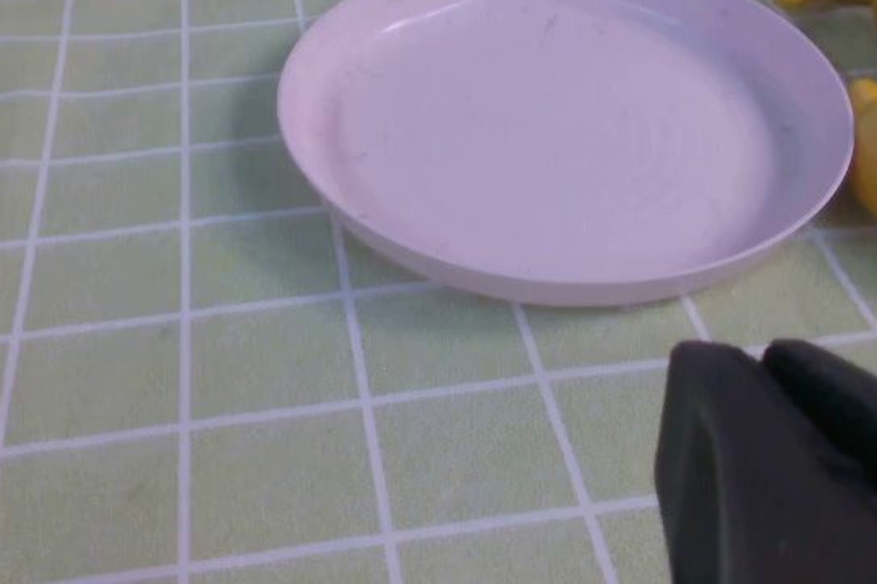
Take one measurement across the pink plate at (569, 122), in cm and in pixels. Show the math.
Actual size ≈ 17.7 cm
Opposite edges: (278, 100), (849, 157)
Apparent size = √((849 − 278)² + (157 − 100)²) = 574 px
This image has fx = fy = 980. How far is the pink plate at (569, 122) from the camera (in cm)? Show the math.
Distance = focal length × actual size / apparent size = 980 × 17.7 / 574 = 30.2 cm
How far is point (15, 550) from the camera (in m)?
0.229
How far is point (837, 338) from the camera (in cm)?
26.6
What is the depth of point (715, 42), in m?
0.356
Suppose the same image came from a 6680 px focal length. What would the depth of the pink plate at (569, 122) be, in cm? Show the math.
Distance = focal length × actual size / apparent size = 6680 × 17.7 / 574 = 206.0 cm
